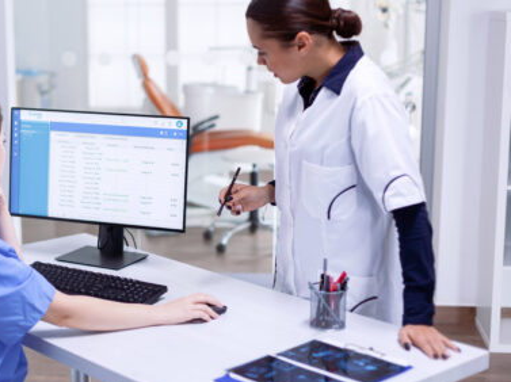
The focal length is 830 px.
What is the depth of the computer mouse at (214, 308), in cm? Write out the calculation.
Edges: (187, 322), (226, 305)
Actual size across the line of sight ≈ 9.5 cm
Size in the image = sqrt((226 - 187)^2 + (322 - 305)^2) = 43 px
Distance from the camera = focal length * actual size / size in the image = 830 * 9.5 / 43 = 183.4 cm
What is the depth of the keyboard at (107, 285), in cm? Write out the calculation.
Edges: (31, 265), (167, 291)
Actual size across the line of sight ≈ 33.7 cm
Size in the image = sqrt((167 - 31)^2 + (291 - 265)^2) = 138 px
Distance from the camera = focal length * actual size / size in the image = 830 * 33.7 / 138 = 202.7 cm
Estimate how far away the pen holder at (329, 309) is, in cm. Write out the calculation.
Edges: (318, 284), (318, 328)
Actual size across the line of sight ≈ 9.3 cm
Size in the image = 328 - 284 = 44 px
Distance from the camera = focal length * actual size / size in the image = 830 * 9.3 / 44 = 175.4 cm
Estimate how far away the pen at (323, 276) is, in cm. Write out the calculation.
Edges: (324, 258), (324, 291)
Actual size across the line of sight ≈ 6.9 cm
Size in the image = 291 - 258 = 33 px
Distance from the camera = focal length * actual size / size in the image = 830 * 6.9 / 33 = 173.5 cm
